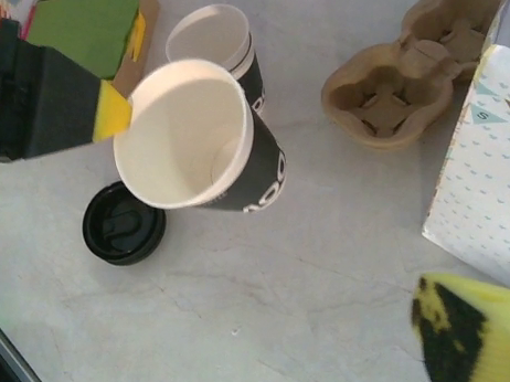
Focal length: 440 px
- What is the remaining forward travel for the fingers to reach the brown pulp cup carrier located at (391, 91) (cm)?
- 36.1 centimetres
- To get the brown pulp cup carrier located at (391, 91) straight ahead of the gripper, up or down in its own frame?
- down
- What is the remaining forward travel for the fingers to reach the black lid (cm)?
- 32.3 centimetres
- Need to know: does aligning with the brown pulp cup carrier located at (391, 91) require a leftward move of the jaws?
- nope
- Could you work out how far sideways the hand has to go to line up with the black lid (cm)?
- 7.9 centimetres left
